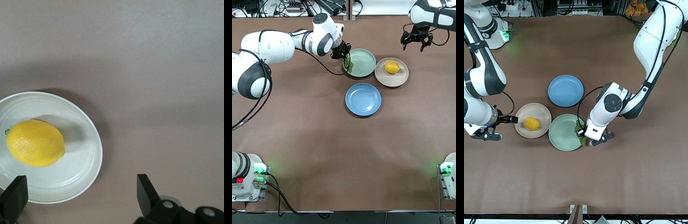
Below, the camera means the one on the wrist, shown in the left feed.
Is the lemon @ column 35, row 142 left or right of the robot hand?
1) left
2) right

1

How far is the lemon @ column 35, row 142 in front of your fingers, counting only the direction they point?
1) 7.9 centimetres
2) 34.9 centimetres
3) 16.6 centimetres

1

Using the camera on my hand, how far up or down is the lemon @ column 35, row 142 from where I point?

0.7 centimetres up

